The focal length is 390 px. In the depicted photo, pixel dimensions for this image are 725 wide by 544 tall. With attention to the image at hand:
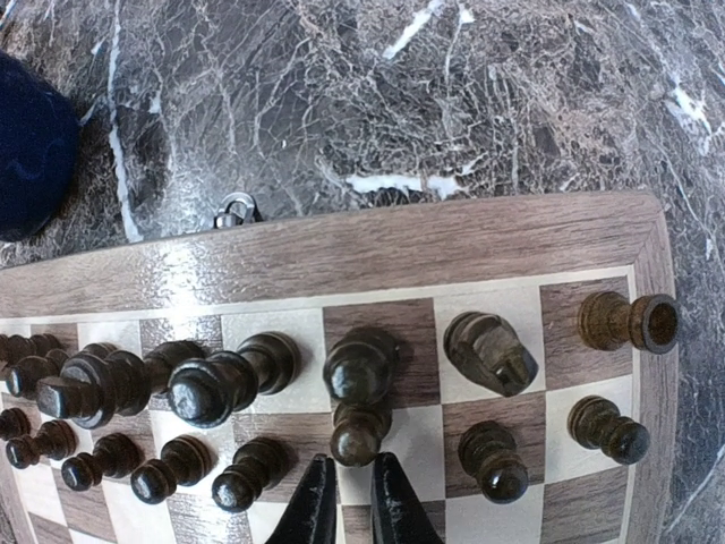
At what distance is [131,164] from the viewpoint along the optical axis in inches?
5.74

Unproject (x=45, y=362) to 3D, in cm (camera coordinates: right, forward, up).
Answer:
(-8.5, 8.3, -2.5)

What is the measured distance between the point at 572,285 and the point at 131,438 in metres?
0.149

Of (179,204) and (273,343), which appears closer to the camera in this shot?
(273,343)

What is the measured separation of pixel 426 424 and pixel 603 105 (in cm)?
13.9

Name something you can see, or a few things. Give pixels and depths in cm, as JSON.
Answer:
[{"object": "knight", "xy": [489, 351], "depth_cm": 6.7}, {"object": "dark bishop", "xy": [360, 365], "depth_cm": 6.4}, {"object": "dark pawn", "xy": [360, 428], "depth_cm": 7.9}, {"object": "rook", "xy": [627, 322], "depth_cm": 7.5}]

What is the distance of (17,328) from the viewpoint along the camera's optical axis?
0.120 metres

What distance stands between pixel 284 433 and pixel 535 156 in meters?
0.126

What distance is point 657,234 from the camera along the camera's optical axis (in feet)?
0.317

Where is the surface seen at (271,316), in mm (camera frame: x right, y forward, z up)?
(-23, 108, -12)

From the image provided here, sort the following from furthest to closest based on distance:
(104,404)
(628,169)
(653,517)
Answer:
(628,169) → (653,517) → (104,404)

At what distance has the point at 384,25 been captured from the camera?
0.452ft

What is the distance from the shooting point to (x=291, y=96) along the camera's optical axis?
0.457 feet

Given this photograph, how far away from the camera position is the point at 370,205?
0.133 meters

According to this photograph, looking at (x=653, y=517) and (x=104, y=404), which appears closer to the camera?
(x=104, y=404)

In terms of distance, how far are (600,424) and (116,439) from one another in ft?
0.485

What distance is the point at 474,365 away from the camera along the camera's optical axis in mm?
73

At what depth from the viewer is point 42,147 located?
12.4 cm
